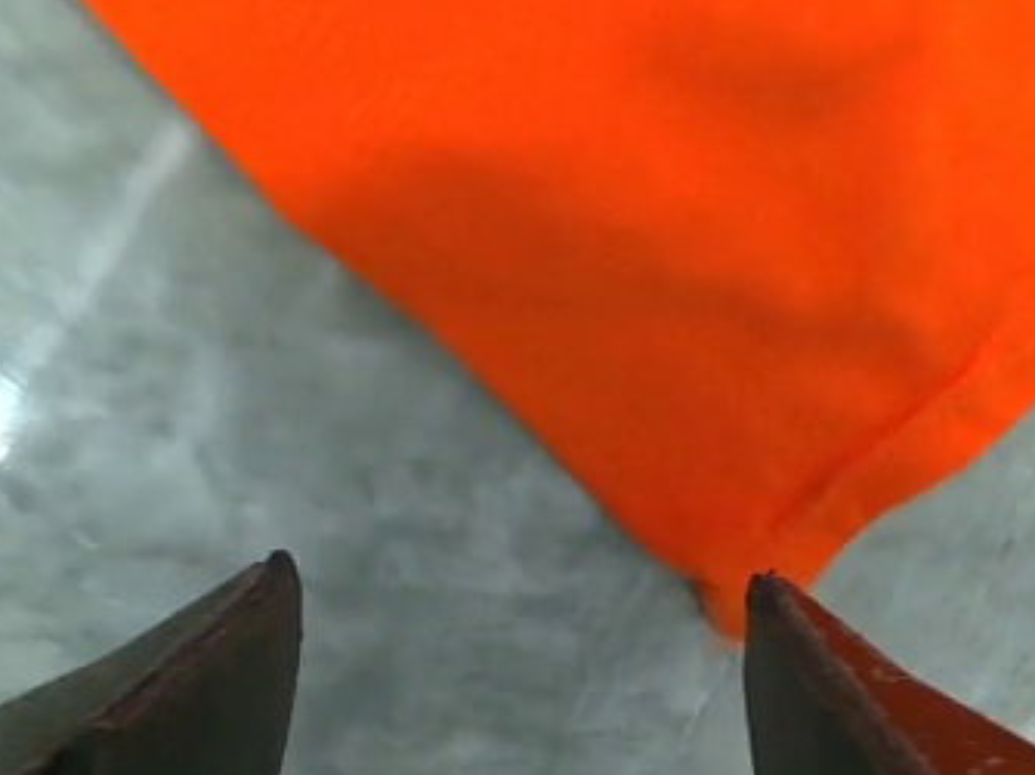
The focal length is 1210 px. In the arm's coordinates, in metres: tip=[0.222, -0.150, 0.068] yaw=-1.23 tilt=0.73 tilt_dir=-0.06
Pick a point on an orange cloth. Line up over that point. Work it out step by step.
Orange cloth: pixel (780, 75)
Spot straight below the gripper: (418, 483)
Gap right in the image ≈ 0.051 m
Gap up in the image ≈ 0.066 m
Image right, in the arm's axes = (cos(yaw), sin(yaw)) = (cos(-1.23), sin(-1.23)) = (0.334, -0.942)
Image up, in the arm's axes = (-sin(yaw), cos(yaw)) = (0.942, 0.334)
Move = gap right * image right + gap up * image up = 0.051 * (0.334, -0.942) + 0.066 * (0.942, 0.334) = (0.079, -0.026) m
New position = tip + move = (0.222, -0.150) + (0.079, -0.026) = (0.301, -0.176) m
Length of the move = sqrt(0.079^2 + (-0.026)^2) = 0.083 m
Lined up before moving (within 0.02 m)? 0.083 >= 0.02, so no
